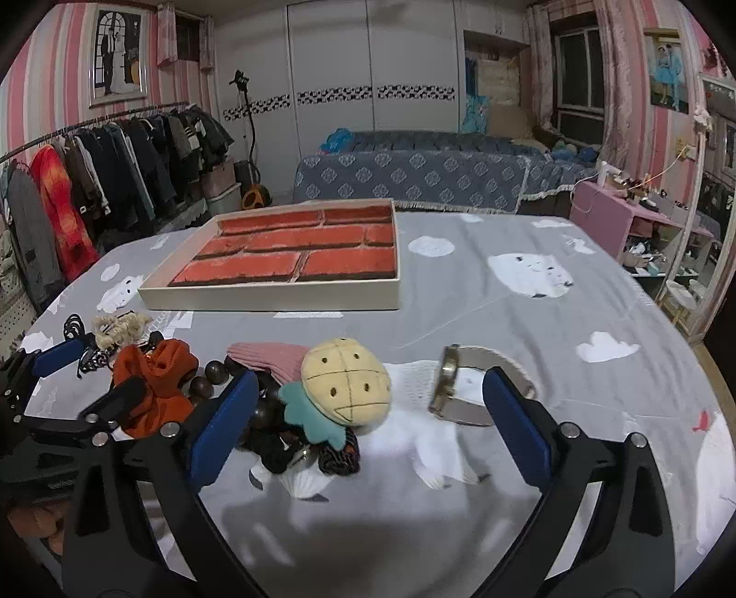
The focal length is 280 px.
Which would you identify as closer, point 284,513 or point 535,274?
point 284,513

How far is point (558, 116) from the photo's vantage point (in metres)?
2.261

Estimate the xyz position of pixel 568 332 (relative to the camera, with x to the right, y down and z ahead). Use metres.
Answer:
(0.189, 0.038, 0.217)

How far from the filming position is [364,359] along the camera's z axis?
175 millimetres

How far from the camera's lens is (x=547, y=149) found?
2.252 m

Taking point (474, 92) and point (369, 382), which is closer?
point (369, 382)

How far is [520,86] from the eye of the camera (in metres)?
2.464

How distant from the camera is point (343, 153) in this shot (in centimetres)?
135.5

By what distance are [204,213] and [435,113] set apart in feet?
8.985

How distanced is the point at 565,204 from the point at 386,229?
162.5 cm

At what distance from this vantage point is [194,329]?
0.869 feet

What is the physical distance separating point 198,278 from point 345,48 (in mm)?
3382

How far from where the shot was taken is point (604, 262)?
0.980 ft

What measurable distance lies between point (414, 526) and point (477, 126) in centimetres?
364.8

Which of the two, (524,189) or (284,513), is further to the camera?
(524,189)

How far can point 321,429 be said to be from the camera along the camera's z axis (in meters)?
0.147

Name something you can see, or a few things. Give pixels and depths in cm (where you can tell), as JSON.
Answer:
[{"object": "yellow plush charm", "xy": [345, 391], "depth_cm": 15.6}, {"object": "watch", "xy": [465, 391]}]

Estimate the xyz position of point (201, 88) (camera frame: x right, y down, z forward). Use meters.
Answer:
(-1.987, -2.454, 2.302)
